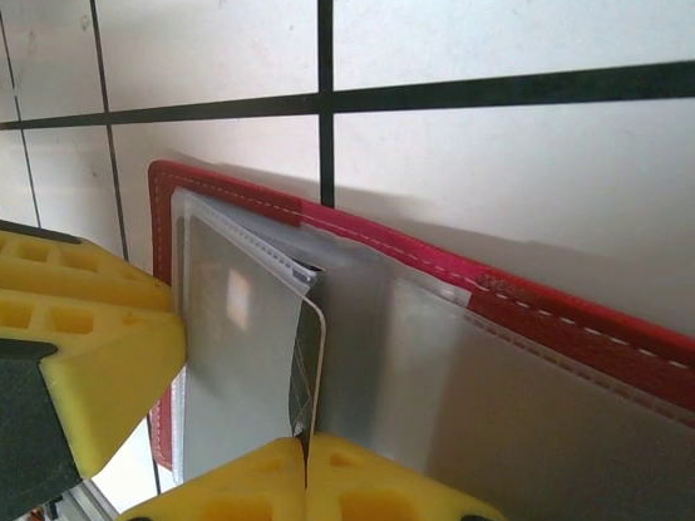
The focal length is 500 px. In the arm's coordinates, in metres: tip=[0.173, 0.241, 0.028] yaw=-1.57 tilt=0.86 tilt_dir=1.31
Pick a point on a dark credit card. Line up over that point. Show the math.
Dark credit card: at (301, 364)
Spot straight below the gripper: (343, 441)
Error right in the picture: about -0.001 m
Error up in the picture: about 0.020 m
Picture right, in the arm's axes = (cos(yaw), sin(yaw)) = (cos(-1.57), sin(-1.57)) = (0.001, -1.000)
Picture up, in the arm's axes = (-sin(yaw), cos(yaw)) = (1.000, 0.001)
Move = error right * picture right + error up * picture up = -0.001 * (0.001, -1.000) + 0.020 * (1.000, 0.001) = (0.020, 0.001) m
New position = tip + move = (0.173, 0.241) + (0.020, 0.001) = (0.193, 0.242) m
Distance to move = sqrt(0.020^2 + 0.001^2) = 0.02002 m
Lined up before moving (within 0.02 m)? 0.02002 >= 0.02, so no
